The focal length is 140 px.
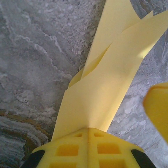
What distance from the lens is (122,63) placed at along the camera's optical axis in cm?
9.5

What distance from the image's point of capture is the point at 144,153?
0.197 feet

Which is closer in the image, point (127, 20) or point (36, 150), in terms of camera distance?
point (36, 150)

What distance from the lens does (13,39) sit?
0.174ft

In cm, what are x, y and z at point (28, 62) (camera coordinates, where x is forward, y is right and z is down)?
(5.9, -2.4, -0.9)

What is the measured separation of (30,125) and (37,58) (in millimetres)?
32

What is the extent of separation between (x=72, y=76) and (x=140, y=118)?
0.106m

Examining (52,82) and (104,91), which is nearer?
(52,82)

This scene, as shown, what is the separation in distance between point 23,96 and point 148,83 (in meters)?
0.122

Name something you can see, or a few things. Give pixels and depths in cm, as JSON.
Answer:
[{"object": "folded paper", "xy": [111, 81], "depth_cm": 9.2}]

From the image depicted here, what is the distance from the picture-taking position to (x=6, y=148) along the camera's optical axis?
0.200ft

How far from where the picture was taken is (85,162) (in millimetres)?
54

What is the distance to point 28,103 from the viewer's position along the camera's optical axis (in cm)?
6.3

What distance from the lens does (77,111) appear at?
0.079 metres

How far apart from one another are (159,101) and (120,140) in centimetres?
2.9

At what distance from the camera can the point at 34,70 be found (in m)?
0.061

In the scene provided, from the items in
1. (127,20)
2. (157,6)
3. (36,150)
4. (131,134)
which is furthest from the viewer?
(131,134)

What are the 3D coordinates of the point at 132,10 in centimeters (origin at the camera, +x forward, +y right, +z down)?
(8.8, 3.1, -4.7)
